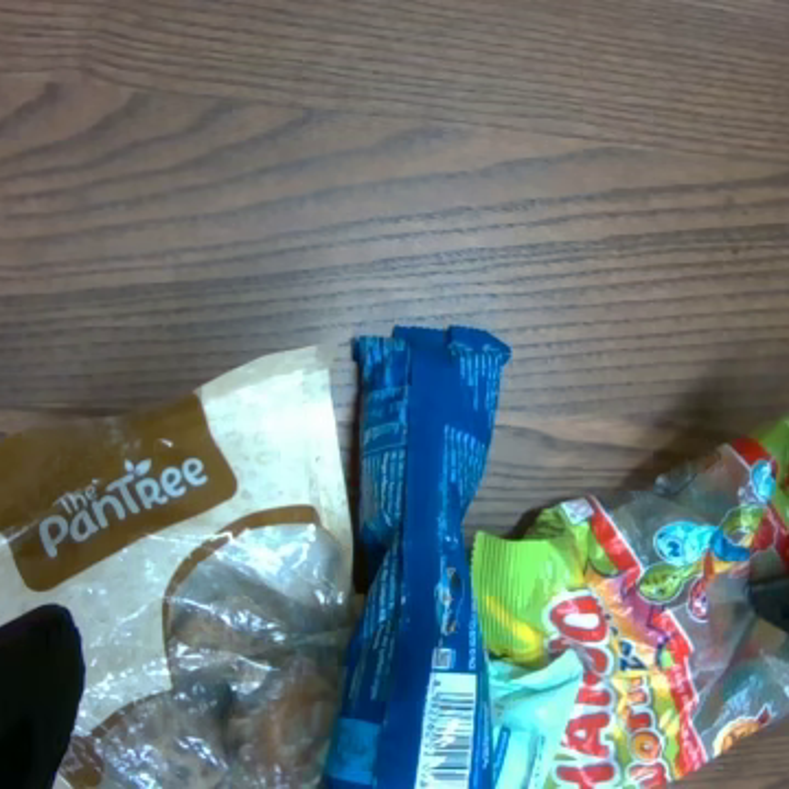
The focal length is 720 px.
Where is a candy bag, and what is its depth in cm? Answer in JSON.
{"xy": [614, 588], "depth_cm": 26.4}
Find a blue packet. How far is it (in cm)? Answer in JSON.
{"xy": [415, 711], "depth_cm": 21.3}
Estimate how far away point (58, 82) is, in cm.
26.2
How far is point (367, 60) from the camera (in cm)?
29.1
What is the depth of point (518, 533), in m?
0.29
